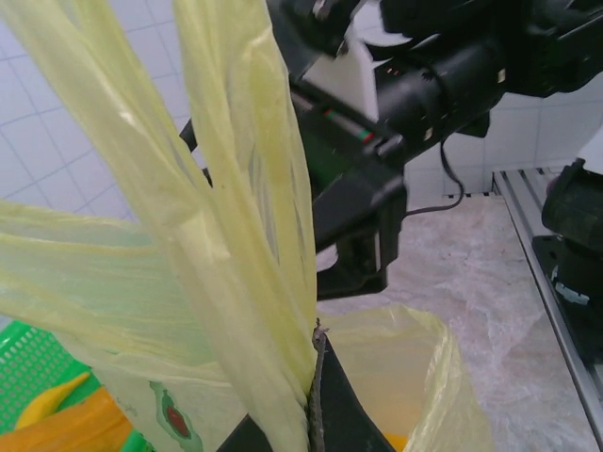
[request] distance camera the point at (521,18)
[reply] Roughly 19.2 cm from the viewpoint.
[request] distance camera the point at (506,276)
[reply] Roughly 46.4 cm from the viewpoint.
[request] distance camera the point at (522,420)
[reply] Roughly 32.1 cm from the viewpoint.
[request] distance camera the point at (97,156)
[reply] Roughly 74.3 cm from the viewpoint.
